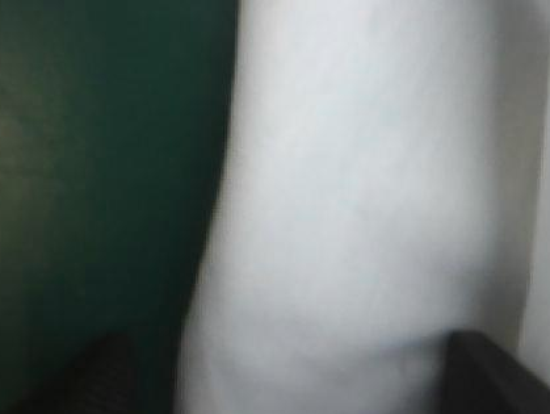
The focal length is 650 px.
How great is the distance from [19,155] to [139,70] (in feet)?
0.081

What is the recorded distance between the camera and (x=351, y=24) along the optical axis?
0.107m

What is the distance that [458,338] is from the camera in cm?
11.2

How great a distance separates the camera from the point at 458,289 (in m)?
0.118

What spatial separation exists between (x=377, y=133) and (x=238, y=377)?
4.9 cm

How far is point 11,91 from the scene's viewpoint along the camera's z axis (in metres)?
0.107

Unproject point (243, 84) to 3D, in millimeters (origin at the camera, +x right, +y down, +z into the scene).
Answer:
(-5, -20, 106)

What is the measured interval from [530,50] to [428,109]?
0.020 metres

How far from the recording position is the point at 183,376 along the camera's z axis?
116 mm

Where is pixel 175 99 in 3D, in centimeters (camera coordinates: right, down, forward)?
(-1.7, -1.8, 10.9)

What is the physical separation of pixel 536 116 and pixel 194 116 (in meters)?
0.060

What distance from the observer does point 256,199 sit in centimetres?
10.8

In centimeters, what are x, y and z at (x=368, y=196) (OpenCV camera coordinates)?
(1.6, -0.2, 11.4)

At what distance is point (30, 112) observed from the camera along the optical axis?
10.7 centimetres

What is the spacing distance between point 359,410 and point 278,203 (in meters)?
0.042

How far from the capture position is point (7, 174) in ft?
0.360

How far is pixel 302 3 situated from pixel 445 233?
0.047 meters

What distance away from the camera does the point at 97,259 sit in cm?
11.4
